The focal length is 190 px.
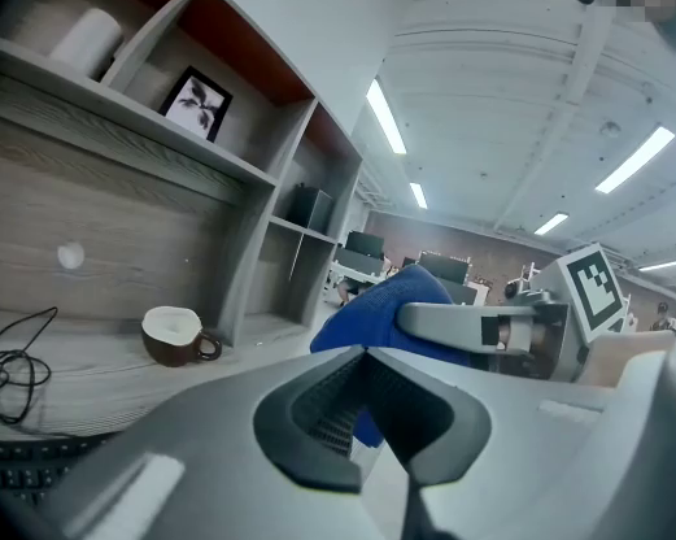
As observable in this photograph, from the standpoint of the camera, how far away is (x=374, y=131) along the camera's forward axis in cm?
261.7

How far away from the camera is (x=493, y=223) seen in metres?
3.819

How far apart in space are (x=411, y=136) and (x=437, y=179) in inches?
47.95

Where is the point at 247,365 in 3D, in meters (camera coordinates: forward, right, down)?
(0.342, -0.172, 0.180)

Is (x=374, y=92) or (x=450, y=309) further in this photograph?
(x=374, y=92)

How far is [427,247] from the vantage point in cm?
466.1

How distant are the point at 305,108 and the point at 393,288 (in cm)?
41.2

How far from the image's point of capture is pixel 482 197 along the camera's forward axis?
3134 millimetres

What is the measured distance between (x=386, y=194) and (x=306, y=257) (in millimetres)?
4698

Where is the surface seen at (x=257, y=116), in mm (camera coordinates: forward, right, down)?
(366, -198, -351)

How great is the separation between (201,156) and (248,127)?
6.49 inches

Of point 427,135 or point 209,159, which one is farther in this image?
point 427,135

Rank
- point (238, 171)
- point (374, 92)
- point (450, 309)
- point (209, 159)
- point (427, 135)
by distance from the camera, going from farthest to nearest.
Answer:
1. point (427, 135)
2. point (374, 92)
3. point (238, 171)
4. point (209, 159)
5. point (450, 309)

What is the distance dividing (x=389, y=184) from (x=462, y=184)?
1.729 meters

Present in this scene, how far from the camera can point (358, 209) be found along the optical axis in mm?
5079

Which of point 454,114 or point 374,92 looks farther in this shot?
point 454,114

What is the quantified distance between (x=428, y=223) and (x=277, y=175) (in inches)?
202.44

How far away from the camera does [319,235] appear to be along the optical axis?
0.503 m

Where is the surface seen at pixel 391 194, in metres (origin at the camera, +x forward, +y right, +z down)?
(4.706, 1.362, -1.976)

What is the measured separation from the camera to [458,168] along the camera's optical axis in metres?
2.646

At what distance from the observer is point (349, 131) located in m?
0.684

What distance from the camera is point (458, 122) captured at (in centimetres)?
176.7

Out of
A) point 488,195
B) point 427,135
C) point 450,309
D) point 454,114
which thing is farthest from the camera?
point 488,195
